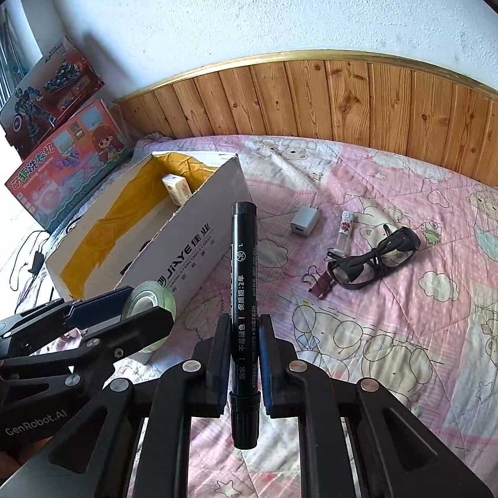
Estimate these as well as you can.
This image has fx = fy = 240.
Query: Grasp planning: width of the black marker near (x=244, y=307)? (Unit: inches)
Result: 0.5 inches
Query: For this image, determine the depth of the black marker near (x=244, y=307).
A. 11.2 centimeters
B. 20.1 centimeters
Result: A
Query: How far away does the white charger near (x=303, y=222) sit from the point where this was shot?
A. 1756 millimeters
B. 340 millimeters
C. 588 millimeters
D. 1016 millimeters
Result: B
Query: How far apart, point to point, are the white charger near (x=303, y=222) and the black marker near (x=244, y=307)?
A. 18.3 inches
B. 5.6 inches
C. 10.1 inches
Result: C
